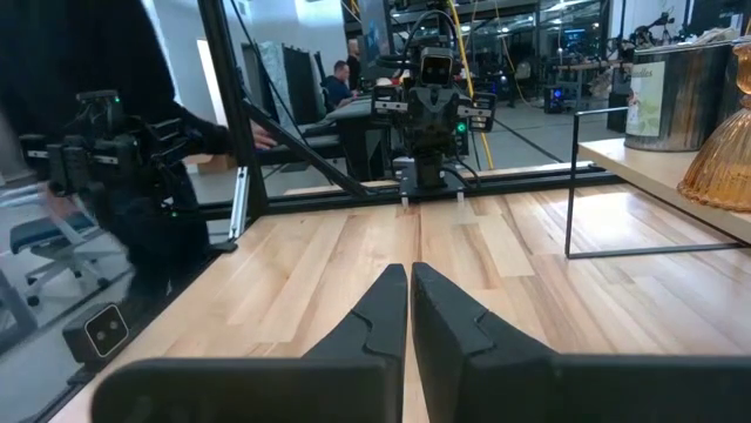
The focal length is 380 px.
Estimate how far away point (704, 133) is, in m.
0.34
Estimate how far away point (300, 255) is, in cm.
59.7
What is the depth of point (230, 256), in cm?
62.9
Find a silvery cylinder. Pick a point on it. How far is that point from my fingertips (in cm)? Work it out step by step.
Where the fingertips would meet: pixel (409, 278), depth ~ 10.9 cm
Silvery cylinder: pixel (678, 71), depth ~ 32.8 cm
Ahead = object depth - fingertip depth = 32.8 - 10.9 = 21.9 cm
Right of the fingertips ~ 25.6 cm
Down from the fingertips ~ -14.3 cm
Straight-line distance = sqrt(ahead**2 + right**2 + down**2) = sqrt(21.9**2 + 25.6**2 + (-14.3)**2) = 36.6 cm
